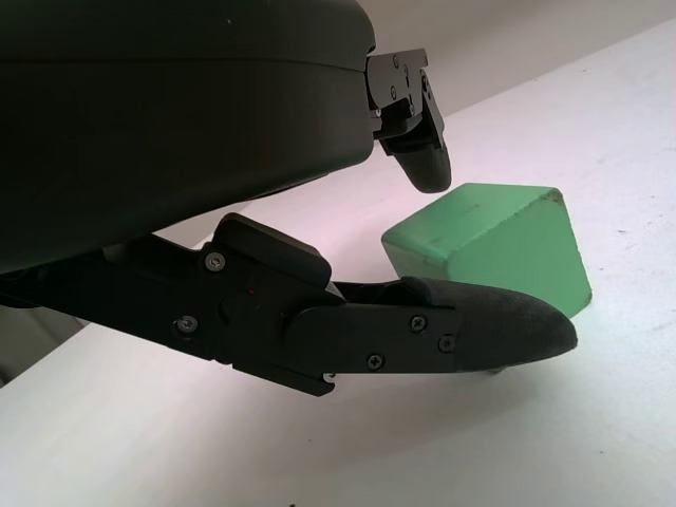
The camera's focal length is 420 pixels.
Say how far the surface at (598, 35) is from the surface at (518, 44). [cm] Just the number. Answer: 8
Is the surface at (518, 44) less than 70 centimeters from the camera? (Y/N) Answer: Y
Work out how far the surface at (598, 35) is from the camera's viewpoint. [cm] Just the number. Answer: 42
